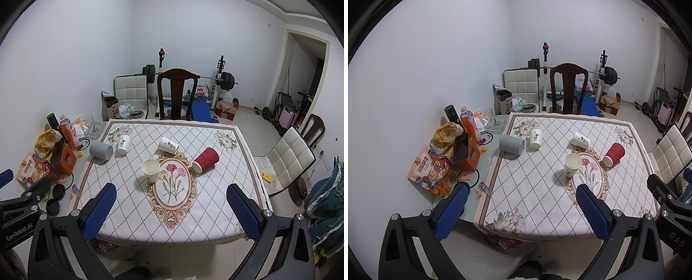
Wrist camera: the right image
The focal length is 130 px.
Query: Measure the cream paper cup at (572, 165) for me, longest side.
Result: Estimated 95 mm.
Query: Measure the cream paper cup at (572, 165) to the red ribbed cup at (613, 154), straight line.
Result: Around 236 mm, point to point.
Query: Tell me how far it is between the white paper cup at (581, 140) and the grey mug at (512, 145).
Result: roughly 342 mm
